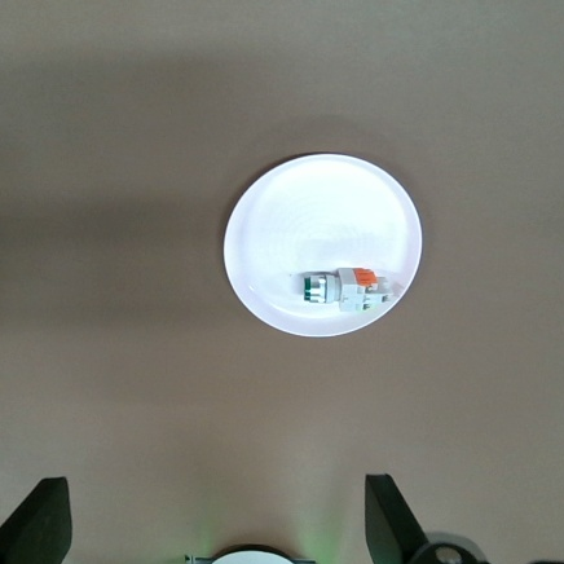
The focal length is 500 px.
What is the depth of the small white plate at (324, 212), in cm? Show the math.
True size: about 18.7 cm
Opposite edges: (224, 245), (421, 245)
Apparent size = 421 - 224 = 197 px
Depth = focal length * true size / apparent size = 500 * 18.7 / 197 = 47.5 cm
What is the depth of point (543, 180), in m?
0.45
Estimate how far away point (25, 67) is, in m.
0.42
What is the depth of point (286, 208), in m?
0.47
